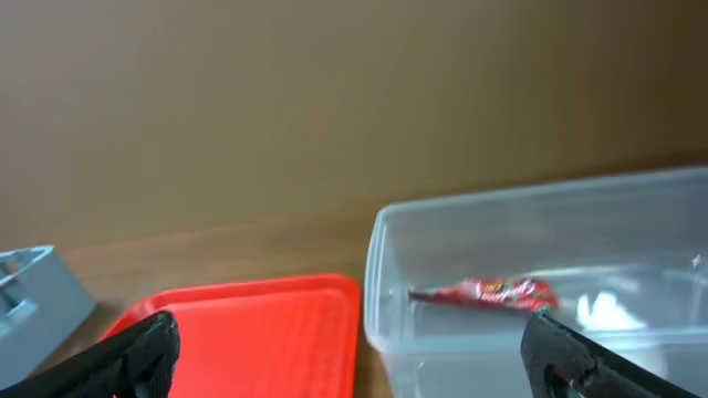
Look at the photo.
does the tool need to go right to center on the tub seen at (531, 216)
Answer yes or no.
Yes.
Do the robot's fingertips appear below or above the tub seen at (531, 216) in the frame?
Below.
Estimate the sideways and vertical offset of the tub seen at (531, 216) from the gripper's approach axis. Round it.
18 cm to the right, 9 cm down.
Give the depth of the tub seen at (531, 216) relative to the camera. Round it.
About 35 cm.
